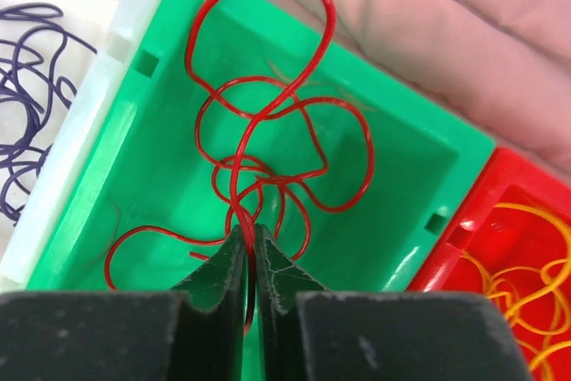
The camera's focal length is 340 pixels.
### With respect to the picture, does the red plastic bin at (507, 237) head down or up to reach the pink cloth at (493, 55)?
up

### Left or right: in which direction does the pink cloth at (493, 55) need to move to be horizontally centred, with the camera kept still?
left

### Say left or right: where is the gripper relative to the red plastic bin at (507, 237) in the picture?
left

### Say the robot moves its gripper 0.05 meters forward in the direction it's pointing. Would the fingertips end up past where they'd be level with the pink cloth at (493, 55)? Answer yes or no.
no

